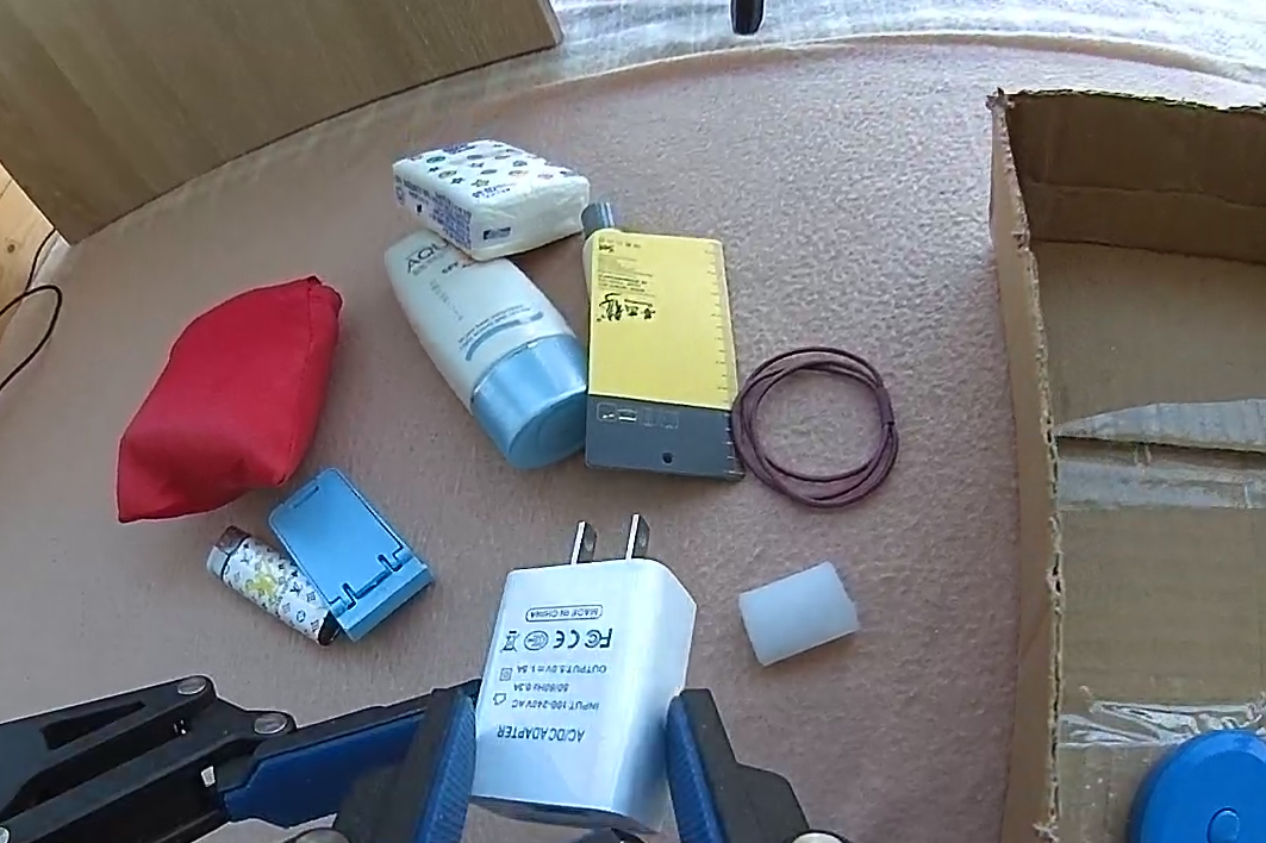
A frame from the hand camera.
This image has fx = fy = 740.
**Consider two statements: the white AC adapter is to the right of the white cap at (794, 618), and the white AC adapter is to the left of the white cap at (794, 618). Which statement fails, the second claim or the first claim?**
The first claim

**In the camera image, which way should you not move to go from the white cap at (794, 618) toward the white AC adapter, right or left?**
Right

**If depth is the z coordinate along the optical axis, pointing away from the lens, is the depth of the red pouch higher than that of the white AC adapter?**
Yes

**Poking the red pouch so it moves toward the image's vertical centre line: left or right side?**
Left

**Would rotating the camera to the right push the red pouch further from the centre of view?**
Yes

